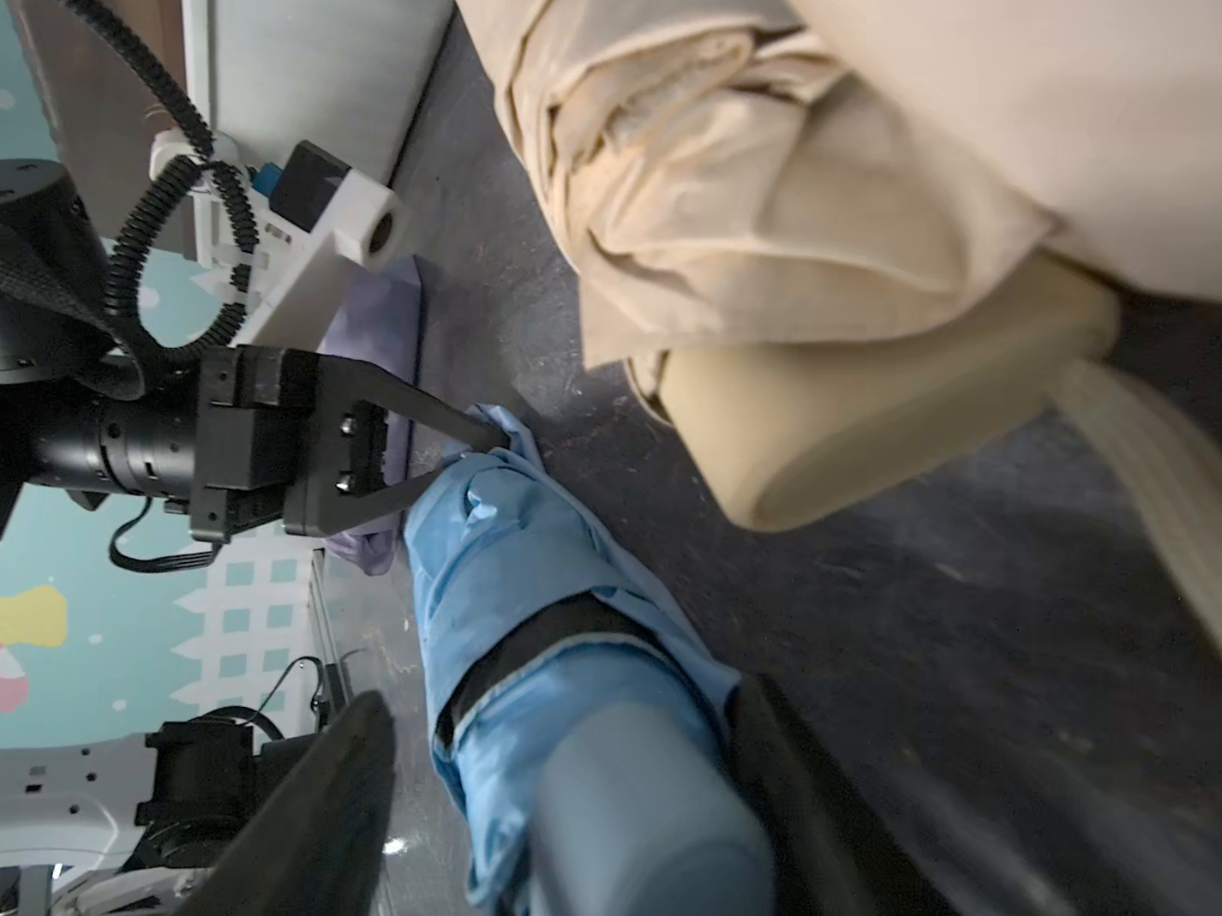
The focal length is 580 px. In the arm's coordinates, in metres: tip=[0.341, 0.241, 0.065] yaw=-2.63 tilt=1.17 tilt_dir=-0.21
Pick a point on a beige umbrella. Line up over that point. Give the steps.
Beige umbrella: pixel (767, 177)
Spot straight below the gripper: (554, 737)
Gap right in the image ≈ 0.046 m
Gap up in the image ≈ 0.070 m
Image right, in the arm's axes = (cos(yaw), sin(yaw)) = (cos(-2.63), sin(-2.63)) = (-0.872, -0.490)
Image up, in the arm's axes = (-sin(yaw), cos(yaw)) = (0.490, -0.872)
Move = gap right * image right + gap up * image up = 0.046 * (-0.872, -0.490) + 0.070 * (0.490, -0.872) = (-0.006, -0.084) m
New position = tip + move = (0.341, 0.241) + (-0.006, -0.084) = (0.335, 0.157) m
Length of the move = sqrt((-0.006)^2 + (-0.084)^2) = 0.084 m
Lined up before moving (within 0.02 m)? 0.084 >= 0.02, so no
